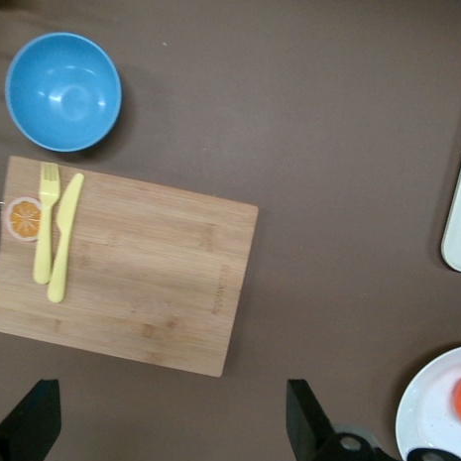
The jaws are nearer to one of the orange near (22, 215) and the cutting board near (159, 253), namely the cutting board.
The fingertips would come level with the yellow knife near (68, 203) after a forward move of 34 cm.
The planar move that aligns the end effector with the yellow knife near (68, 203) is 16 cm left and 8 cm up.
